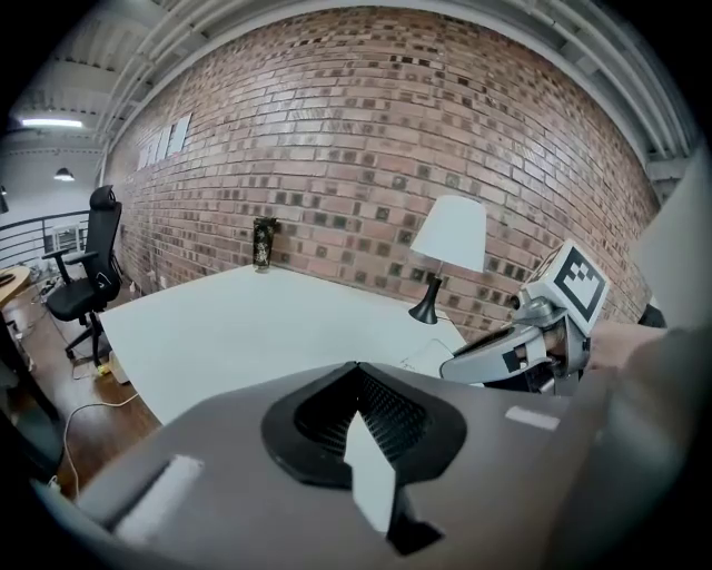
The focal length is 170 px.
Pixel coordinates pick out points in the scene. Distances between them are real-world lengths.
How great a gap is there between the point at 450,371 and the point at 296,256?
657mm

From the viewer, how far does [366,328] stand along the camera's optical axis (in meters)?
0.407

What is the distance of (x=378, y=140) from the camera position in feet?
1.651

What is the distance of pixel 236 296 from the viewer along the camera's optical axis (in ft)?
1.287

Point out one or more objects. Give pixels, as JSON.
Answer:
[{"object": "cup", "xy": [428, 354]}]

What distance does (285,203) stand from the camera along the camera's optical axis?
2.037ft

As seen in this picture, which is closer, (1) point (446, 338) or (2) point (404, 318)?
(1) point (446, 338)

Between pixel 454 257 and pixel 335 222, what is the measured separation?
1.407ft

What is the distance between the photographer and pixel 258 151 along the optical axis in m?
0.578

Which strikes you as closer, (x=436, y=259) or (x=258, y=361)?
(x=258, y=361)

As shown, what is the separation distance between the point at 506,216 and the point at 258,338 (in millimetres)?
863

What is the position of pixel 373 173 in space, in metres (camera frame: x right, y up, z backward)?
(0.064, 0.394, -0.539)

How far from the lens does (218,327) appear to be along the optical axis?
26.8 cm

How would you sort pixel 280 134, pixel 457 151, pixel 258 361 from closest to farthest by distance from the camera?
pixel 258 361 < pixel 457 151 < pixel 280 134

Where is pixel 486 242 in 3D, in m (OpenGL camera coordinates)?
(0.492, 0.151, -0.527)

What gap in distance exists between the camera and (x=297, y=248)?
660 millimetres

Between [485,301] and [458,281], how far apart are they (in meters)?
0.156

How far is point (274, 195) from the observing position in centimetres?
62.0
